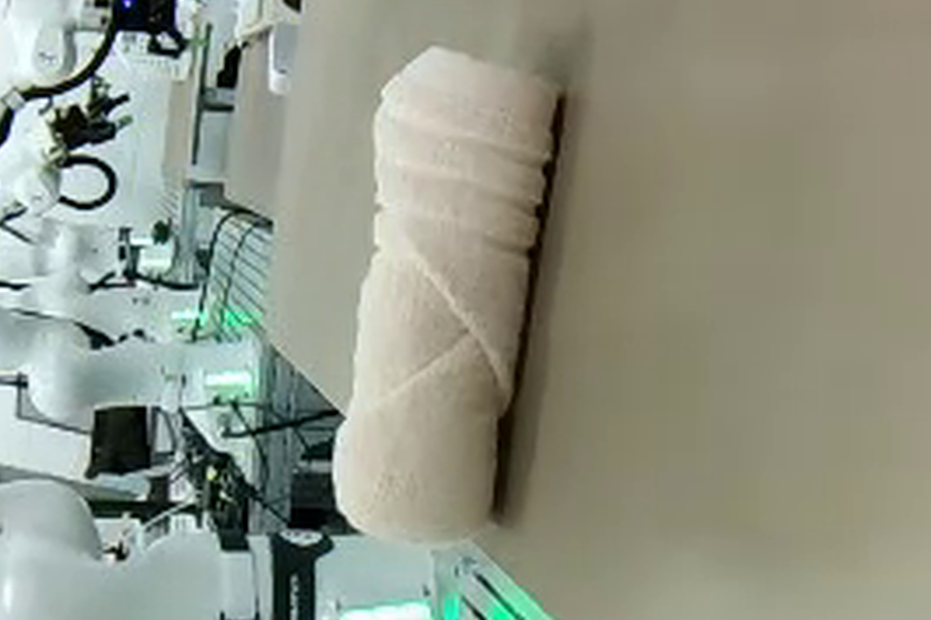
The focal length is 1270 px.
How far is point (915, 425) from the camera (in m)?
0.32
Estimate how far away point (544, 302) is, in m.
0.55
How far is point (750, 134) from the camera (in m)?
0.41
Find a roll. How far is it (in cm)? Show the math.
Position in the image: (449, 295)
Edges: (403, 537), (474, 62)
Span in the image = √((474 - 403)² + (537 - 62)²) = 480 px
Physical span ≈ 20.9 cm
Distance from the camera = focal length · physical span / span in the image = 1270 · 20.9 / 480 = 55.3 cm
